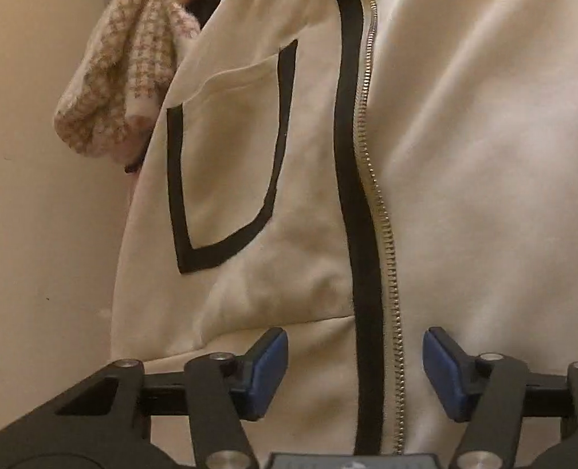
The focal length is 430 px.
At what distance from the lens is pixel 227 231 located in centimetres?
24.0

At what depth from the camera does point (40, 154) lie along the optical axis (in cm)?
106.6

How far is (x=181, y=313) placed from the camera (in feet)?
0.796

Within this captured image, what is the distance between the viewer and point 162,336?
249 millimetres

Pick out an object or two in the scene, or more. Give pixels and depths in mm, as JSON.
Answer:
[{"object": "zipper", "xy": [369, 171], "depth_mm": 176}]

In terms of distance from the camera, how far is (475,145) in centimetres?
14.5

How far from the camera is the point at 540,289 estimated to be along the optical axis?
0.379 feet

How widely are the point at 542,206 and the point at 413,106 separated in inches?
2.93

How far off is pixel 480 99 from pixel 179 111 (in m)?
0.211

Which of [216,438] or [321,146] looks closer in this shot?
[216,438]

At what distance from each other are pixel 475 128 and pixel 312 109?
0.285 ft

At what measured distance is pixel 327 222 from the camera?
18.4 cm

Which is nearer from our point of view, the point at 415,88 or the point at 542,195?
the point at 542,195

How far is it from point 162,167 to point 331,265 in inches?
6.44

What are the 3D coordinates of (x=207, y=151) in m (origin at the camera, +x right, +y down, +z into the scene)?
(-0.053, -0.052, 0.266)

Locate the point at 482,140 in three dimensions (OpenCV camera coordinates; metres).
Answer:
(0.070, -0.036, 0.144)

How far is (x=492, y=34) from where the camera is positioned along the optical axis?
0.144 meters
